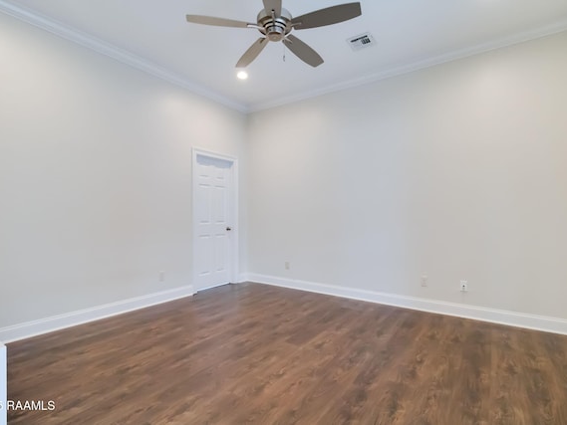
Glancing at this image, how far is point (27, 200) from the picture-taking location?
2.90 metres

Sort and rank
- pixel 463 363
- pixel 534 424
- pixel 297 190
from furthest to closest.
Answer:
pixel 297 190 > pixel 463 363 > pixel 534 424

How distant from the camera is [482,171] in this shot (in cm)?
338

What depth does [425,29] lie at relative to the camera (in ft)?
10.2

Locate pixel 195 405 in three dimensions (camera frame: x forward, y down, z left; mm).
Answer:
(1886, 1216, 551)

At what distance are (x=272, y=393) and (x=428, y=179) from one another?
3.01m

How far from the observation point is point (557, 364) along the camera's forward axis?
7.81 feet

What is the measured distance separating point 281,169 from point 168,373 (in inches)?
136

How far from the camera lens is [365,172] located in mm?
4173

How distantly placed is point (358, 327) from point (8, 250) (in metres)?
3.47

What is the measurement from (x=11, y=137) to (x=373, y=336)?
3.94 m

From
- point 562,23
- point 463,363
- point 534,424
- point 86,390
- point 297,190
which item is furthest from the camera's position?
point 297,190

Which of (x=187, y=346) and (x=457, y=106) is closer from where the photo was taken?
(x=187, y=346)

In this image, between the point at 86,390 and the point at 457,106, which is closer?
the point at 86,390

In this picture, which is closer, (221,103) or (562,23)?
(562,23)

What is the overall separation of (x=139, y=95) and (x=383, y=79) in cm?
320

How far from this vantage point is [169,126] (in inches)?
163

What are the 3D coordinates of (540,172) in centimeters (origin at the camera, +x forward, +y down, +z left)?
(309, -41, -267)

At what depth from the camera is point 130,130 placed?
3.70 meters

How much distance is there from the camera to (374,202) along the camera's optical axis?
4091mm

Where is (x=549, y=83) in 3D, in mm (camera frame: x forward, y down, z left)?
(3057, -1331, -2734)

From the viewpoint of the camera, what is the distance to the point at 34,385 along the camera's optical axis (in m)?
2.07

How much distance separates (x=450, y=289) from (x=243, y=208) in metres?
3.39
